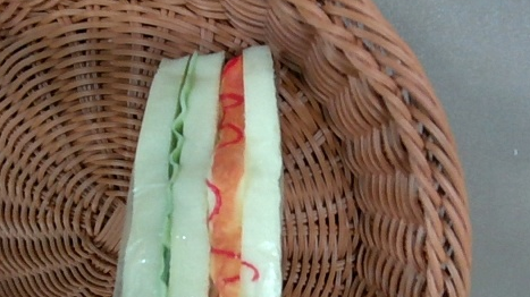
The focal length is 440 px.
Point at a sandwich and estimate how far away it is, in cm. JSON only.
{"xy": [203, 271], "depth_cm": 13.3}
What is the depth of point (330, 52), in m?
0.152
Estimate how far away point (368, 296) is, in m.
0.192
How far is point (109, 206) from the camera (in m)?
0.221
